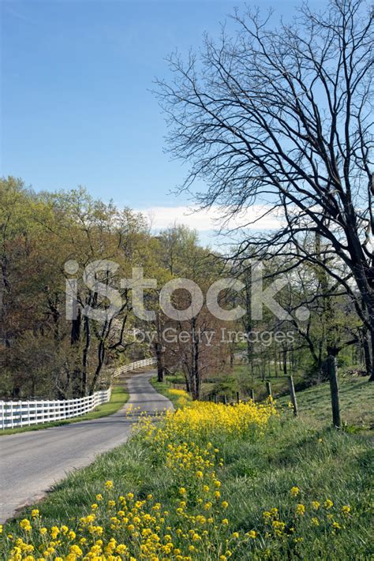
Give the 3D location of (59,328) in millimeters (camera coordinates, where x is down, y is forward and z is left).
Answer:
(3355, 35812, 8884)

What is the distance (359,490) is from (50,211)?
35.8 metres

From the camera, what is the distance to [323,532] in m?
4.53

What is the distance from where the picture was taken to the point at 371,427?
1028 cm

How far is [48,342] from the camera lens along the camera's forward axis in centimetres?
3173

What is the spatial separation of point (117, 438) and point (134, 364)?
56.6m

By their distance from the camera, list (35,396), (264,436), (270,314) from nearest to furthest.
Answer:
(264,436) < (270,314) < (35,396)

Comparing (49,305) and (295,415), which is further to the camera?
(49,305)

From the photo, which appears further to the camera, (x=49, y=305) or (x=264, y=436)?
(x=49, y=305)

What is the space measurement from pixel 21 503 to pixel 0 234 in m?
35.4

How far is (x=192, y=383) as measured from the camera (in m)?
36.0

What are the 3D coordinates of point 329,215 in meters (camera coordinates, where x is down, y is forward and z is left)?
(-1.51, 11.96, -3.32)

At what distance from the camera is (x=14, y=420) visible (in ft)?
71.5

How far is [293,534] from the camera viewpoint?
451cm

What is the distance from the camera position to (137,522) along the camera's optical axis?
4.47 metres

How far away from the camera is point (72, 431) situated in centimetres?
1852

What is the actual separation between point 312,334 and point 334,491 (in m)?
25.8

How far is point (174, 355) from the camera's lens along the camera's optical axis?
36344 millimetres

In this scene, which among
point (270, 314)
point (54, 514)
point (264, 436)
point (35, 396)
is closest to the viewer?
point (54, 514)

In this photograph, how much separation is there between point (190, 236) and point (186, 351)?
24.8 metres

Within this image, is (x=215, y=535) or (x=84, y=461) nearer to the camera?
(x=215, y=535)

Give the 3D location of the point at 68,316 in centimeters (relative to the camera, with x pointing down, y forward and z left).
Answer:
(246, 3484, 805)

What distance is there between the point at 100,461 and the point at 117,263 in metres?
24.8
